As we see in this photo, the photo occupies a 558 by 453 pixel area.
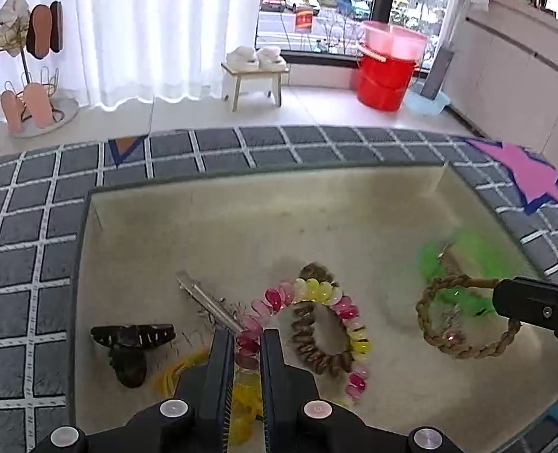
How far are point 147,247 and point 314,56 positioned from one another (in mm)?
1880

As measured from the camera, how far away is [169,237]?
22.3 cm

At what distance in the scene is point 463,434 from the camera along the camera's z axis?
5.82 inches

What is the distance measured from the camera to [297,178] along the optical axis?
0.815 feet

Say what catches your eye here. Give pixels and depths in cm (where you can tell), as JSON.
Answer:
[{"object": "beige tray", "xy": [358, 213], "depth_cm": 26.5}, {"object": "silver clip", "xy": [207, 299], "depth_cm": 18.3}, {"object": "braided tan rope bracelet", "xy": [468, 350]}]

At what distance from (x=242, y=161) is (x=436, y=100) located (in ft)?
6.530

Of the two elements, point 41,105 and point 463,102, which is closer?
point 41,105

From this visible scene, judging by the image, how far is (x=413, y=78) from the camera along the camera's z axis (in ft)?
6.368

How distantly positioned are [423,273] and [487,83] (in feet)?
6.392

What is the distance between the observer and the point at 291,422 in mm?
74

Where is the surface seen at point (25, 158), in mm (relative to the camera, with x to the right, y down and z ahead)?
(-243, -71, 275)

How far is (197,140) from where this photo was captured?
0.313m

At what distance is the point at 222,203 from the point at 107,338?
0.390 ft

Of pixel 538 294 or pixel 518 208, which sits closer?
pixel 538 294

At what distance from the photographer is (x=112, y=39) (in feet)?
4.448

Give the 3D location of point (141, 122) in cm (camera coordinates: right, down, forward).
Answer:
(-61.2, -48.0, 146.9)

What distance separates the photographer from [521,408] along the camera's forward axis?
6.27 inches

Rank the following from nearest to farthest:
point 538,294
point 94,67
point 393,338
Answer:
1. point 538,294
2. point 393,338
3. point 94,67
